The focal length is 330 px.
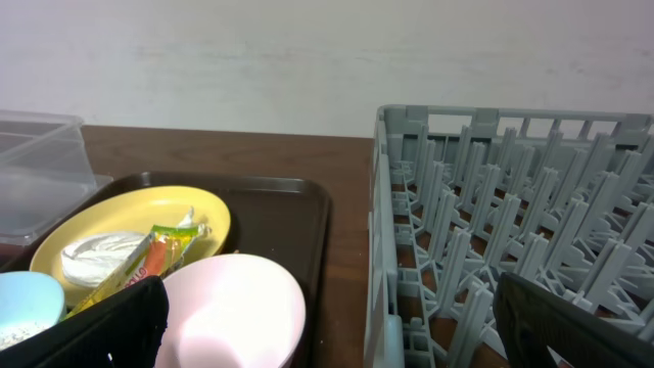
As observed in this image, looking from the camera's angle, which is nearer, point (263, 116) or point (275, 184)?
point (275, 184)

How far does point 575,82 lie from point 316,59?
406mm

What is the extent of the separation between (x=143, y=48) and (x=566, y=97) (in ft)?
2.32

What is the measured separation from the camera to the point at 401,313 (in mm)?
276

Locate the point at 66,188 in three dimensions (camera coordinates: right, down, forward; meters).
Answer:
(-0.313, 0.007, 0.400)

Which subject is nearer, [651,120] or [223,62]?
[651,120]

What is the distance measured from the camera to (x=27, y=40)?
0.59 meters

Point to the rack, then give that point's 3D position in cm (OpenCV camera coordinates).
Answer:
(512, 204), at (15.8, 1.9, 27.6)

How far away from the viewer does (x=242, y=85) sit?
0.58 metres

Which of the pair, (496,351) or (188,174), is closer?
(496,351)

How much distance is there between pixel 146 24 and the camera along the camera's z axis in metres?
0.55

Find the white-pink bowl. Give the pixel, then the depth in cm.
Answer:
[230, 313], 26.5 cm

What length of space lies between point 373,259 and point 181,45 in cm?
50.1

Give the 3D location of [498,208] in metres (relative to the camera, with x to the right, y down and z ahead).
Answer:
(0.199, 0.029, 0.377)

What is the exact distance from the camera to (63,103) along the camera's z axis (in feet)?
2.13

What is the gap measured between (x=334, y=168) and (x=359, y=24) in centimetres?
22.4

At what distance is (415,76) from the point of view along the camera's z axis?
20.99 inches

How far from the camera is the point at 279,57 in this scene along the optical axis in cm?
54.7

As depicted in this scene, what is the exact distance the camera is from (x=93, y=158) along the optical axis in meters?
0.53
